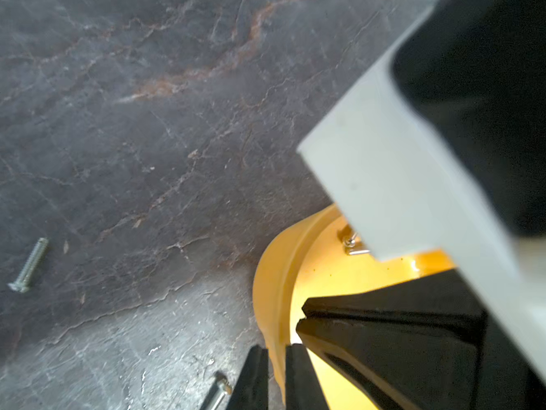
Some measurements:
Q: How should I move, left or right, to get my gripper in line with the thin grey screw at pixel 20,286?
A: left
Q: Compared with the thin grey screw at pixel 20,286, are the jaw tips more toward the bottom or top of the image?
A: bottom
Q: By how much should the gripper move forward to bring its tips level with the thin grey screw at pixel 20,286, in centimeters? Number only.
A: 3.6
